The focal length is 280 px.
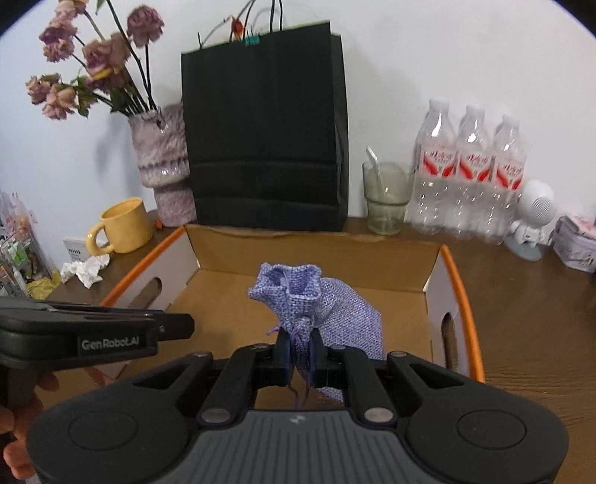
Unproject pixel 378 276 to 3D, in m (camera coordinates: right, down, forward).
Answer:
(0.094, 0.010, 0.323)

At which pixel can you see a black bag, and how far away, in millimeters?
[264, 130], 359 millimeters

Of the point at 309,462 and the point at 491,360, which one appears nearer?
the point at 309,462

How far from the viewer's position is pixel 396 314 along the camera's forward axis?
297 millimetres

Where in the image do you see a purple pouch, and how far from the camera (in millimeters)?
[298, 294], 131 millimeters

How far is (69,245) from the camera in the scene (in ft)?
3.071

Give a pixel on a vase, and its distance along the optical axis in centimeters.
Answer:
(163, 168), 43.6 centimeters

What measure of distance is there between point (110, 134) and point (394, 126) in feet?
2.304

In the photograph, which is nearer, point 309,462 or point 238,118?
point 309,462

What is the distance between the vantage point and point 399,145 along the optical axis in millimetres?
417

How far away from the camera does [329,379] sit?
0.304 feet

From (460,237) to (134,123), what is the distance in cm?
61.5

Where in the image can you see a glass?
[387, 197]

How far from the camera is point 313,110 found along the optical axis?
0.319m

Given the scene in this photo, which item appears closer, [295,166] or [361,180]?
[295,166]

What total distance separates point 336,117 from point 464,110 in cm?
23.1

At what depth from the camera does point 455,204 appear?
40.2 centimetres

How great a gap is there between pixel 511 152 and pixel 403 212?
8.62 inches

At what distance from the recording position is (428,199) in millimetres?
411

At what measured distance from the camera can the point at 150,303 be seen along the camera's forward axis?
0.948 ft

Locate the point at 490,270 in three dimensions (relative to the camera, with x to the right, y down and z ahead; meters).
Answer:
(0.290, 0.003, 0.348)
